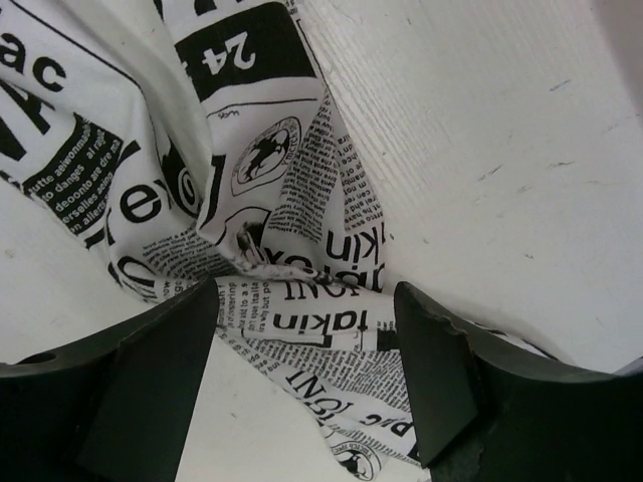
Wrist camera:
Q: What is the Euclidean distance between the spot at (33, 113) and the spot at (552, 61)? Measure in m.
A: Roughly 0.287 metres.
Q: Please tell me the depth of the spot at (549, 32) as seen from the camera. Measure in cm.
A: I'd say 21.3 centimetres.
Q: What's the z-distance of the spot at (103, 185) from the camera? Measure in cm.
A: I'd say 21.9 centimetres.
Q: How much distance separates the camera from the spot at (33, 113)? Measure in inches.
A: 8.3 inches or so.
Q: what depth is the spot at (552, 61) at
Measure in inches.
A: It's roughly 8.6 inches from the lens.
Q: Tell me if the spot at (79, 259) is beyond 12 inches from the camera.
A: nope
